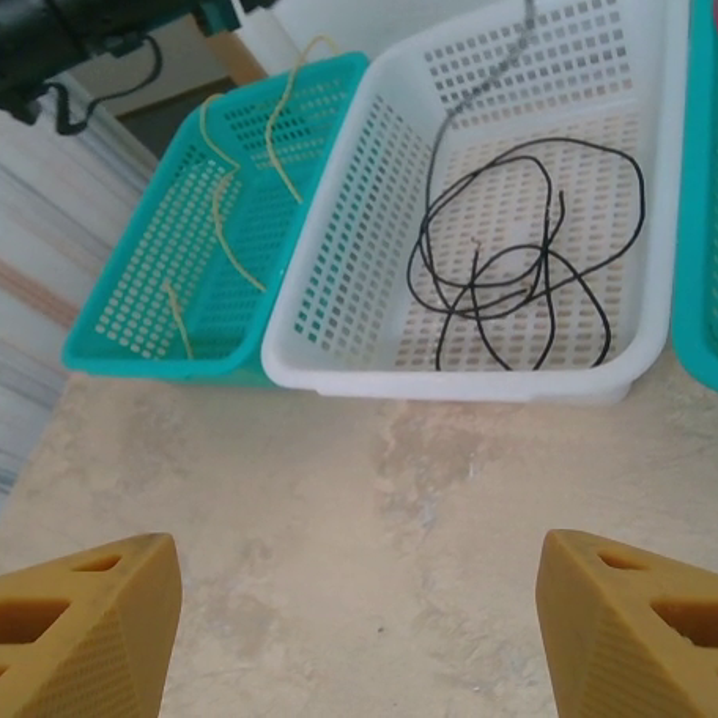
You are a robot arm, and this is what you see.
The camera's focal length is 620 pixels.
> Does the end effector have to travel left to line up with the white basket located at <468, 375>? It may not be in the frame, in which case answer 'null'.
No
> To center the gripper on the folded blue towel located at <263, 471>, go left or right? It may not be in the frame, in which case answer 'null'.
null
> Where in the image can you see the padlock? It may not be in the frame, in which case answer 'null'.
null
